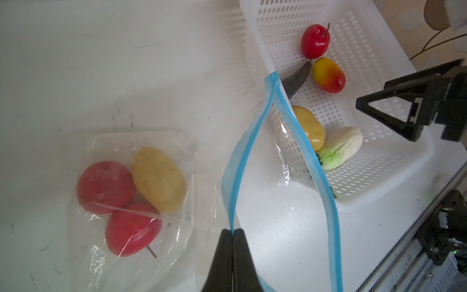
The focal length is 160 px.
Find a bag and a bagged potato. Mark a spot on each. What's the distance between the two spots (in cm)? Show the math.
Bag: pixel (177, 240), depth ≈ 24.7 cm
Bagged potato: pixel (159, 179), depth ≈ 21.6 cm
Difference in the image plane ≈ 9.3 cm
Depth difference = 24.7 - 21.6 = 3.1 cm
Distance = √(difference in the image plane² + depth difference²) = √(9.3² + 3.1²) = 9.8 cm
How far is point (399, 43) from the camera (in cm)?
51.2
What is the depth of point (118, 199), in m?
0.209
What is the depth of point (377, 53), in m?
0.313
